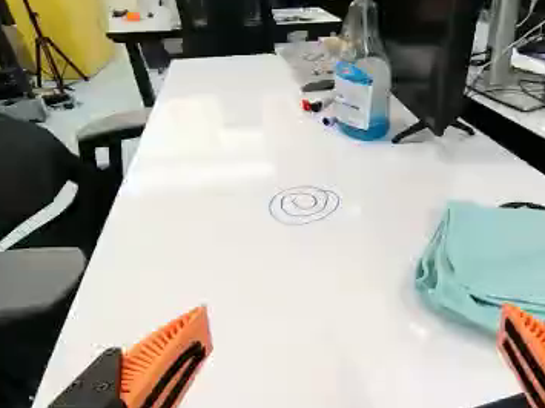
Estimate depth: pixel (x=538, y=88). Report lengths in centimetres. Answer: 76.7
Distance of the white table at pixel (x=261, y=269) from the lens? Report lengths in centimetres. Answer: 36.0
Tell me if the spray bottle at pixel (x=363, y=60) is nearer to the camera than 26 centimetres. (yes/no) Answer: No.
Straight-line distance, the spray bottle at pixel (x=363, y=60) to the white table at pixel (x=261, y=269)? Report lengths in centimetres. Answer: 39.3
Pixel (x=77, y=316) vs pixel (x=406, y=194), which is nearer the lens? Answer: pixel (x=77, y=316)
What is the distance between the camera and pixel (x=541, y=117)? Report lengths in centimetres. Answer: 64.4
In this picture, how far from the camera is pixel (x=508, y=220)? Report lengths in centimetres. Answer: 37.2
